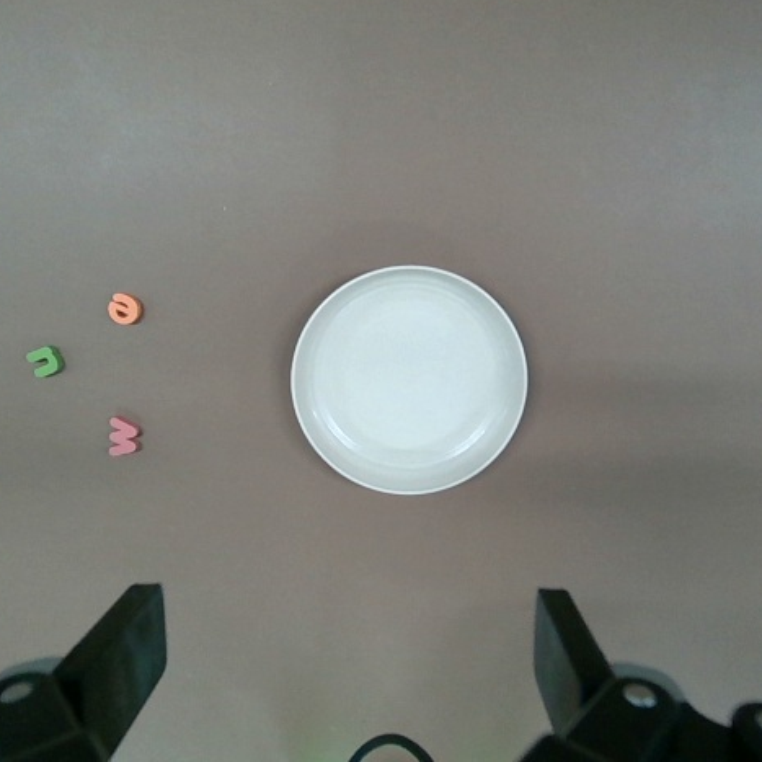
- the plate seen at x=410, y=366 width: 198 millimetres.
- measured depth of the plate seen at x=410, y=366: 549 millimetres.
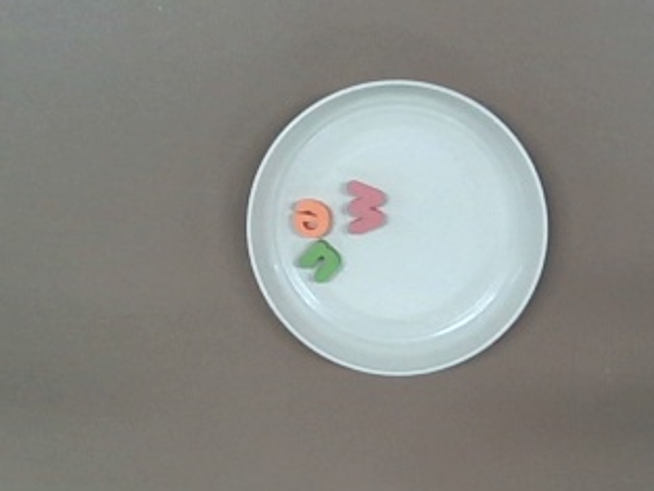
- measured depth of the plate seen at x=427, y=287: 566 millimetres.
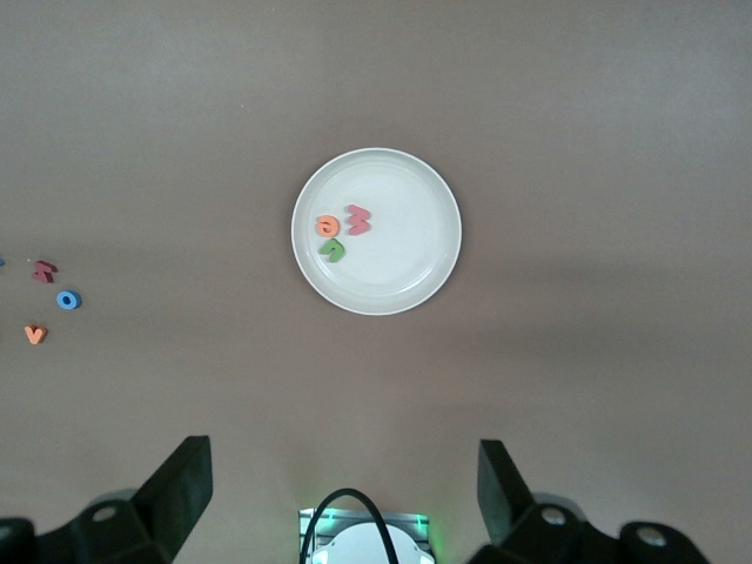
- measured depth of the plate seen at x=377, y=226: 549 millimetres.
